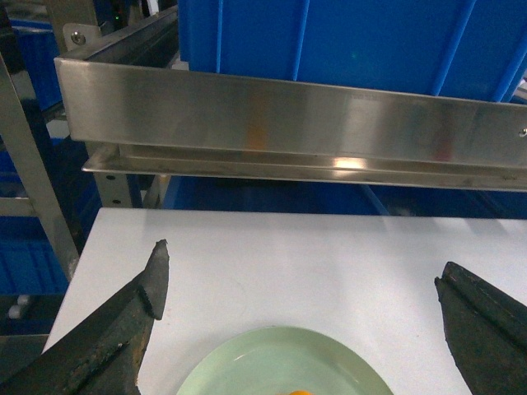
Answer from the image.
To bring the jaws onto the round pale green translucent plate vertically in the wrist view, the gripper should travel one hundred eighty-seven millimetres down.
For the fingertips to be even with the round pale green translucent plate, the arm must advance one hundred two millimetres.
